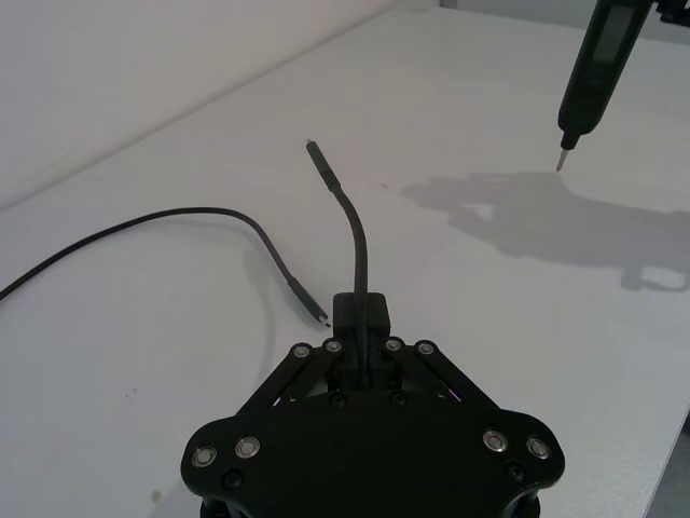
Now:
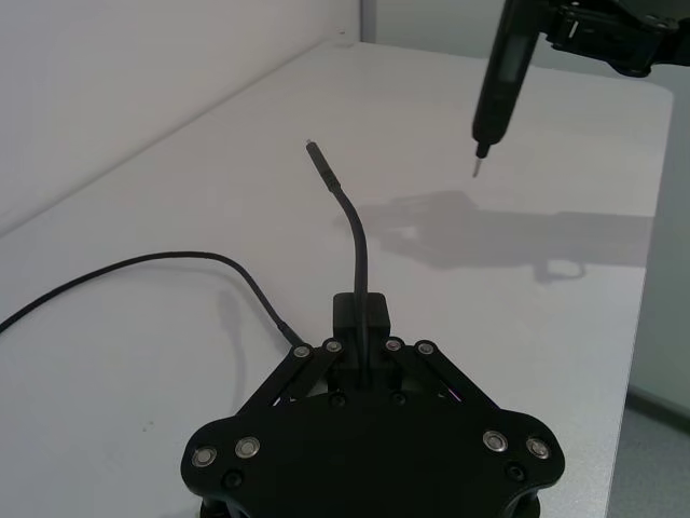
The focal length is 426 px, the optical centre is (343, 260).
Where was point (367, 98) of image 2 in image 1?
[432, 68]
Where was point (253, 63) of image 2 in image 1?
[317, 27]
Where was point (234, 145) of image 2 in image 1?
[281, 112]
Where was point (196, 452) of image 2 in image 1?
on the gripper
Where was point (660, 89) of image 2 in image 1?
out of view
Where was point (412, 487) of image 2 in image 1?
on the gripper
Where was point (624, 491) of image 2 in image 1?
out of view
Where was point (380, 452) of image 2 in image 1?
on the gripper
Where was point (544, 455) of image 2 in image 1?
on the gripper
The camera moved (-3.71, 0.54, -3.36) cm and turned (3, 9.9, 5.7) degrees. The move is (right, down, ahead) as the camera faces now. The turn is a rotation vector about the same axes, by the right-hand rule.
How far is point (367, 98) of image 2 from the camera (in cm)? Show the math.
Match in image 1: (432, 68)
Lens distortion: small
Without the rotation = (432, 68) rotated by (-3, -9.9, -5.7) degrees = (339, 93)
Disparity in x = 339 - 367 = -28 px
Pixels from centre = 339 - 343 = -4 px
Depth = (focal length × move right - pixels from centre × move ahead) / disparity = (426 × (-3.71) - (-4) × (-3.36)) / (-28) = (-1580.46 - 13.44) / (-28) = -1593.9 / (-28) = 56.9 cm
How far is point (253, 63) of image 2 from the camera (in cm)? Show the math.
Match in image 1: (317, 27)
Lens distortion: small
Without the rotation = (317, 27) rotated by (-3, -9.9, -5.7) degrees = (221, 56)
Disparity in x = 221 - 253 = -32 px
Pixels from centre = 221 - 343 = -122 px
Depth = (focal length × move right - pixels from centre × move ahead) / disparity = (426 × (-3.71) - (-122) × (-3.36)) / (-32) = (-1580.46 - 409.92) / (-32) = -1990.38 / (-32) = 62.2 cm
